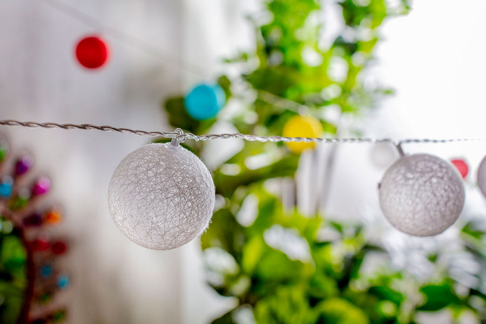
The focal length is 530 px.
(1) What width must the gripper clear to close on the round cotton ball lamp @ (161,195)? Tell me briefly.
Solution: The round cotton ball lamp @ (161,195) is roughly 6.0 cm across.
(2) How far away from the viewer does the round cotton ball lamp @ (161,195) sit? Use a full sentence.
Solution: Relative to the camera, the round cotton ball lamp @ (161,195) sits at a depth of 29.6 cm.
